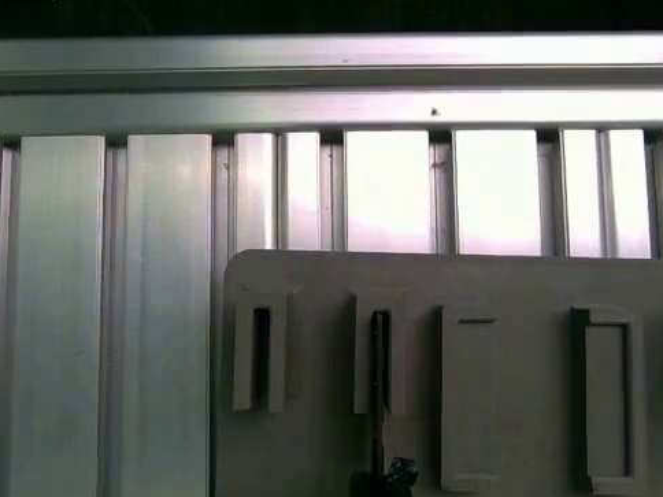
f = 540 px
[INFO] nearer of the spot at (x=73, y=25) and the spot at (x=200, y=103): the spot at (x=200, y=103)
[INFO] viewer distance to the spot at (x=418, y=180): 19.6 cm
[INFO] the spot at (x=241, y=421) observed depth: 18.5 cm
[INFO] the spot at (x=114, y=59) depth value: 19.5 cm
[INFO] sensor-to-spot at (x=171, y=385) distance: 18.9 cm
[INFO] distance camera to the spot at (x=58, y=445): 18.7 cm
